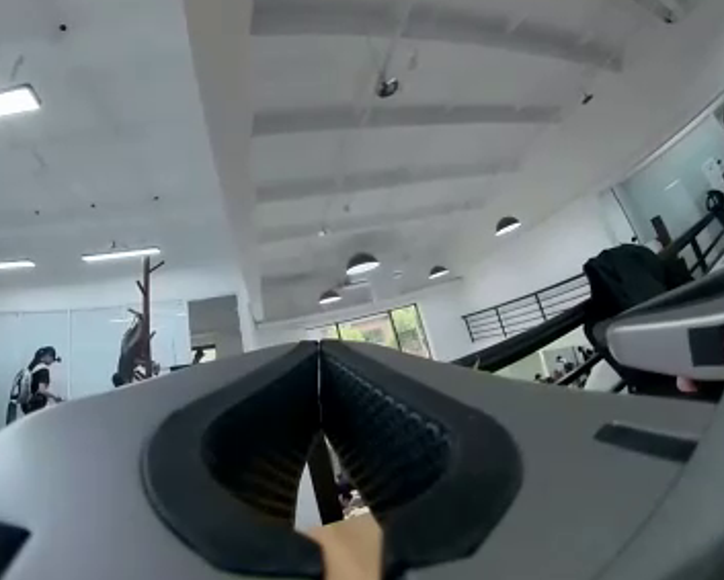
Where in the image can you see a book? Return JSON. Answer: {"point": null}
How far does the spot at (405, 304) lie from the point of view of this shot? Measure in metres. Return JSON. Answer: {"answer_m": 8.48}
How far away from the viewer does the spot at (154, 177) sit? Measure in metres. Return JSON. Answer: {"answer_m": 3.45}
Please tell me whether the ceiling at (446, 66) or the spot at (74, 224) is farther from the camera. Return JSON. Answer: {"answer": "spot at (74, 224)"}
